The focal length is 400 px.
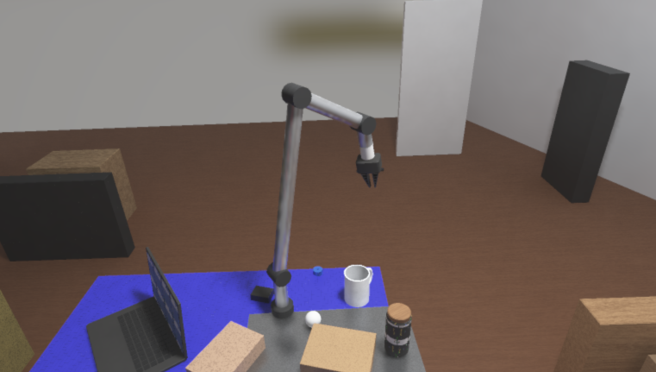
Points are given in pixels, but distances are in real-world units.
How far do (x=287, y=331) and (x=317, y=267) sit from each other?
0.955 ft

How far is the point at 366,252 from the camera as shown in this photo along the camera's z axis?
112.83 inches

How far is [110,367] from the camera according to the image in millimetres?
1103

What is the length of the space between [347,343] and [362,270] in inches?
10.69

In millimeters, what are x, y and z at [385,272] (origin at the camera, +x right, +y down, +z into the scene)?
(384, 579, 2669)

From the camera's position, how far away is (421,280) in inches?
102.08

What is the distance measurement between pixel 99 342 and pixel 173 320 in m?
0.258

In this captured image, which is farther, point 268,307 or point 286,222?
point 268,307

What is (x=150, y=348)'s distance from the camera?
1.157m

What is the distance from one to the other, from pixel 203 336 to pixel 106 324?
1.053 ft

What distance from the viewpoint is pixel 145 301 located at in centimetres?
133.1

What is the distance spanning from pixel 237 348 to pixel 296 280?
0.368 meters

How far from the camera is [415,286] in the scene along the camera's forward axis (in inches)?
99.87

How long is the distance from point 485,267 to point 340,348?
1892 mm

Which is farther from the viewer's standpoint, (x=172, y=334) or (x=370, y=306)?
(x=370, y=306)

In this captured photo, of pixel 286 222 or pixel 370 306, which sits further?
pixel 370 306

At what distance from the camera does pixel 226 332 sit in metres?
1.153

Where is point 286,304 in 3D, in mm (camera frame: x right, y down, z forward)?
(-131, 377, 1263)

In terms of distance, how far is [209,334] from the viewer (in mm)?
1216

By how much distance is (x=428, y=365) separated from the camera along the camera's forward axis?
2023mm

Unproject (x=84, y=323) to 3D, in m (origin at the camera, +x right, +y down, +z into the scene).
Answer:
(-0.782, 0.444, 1.266)
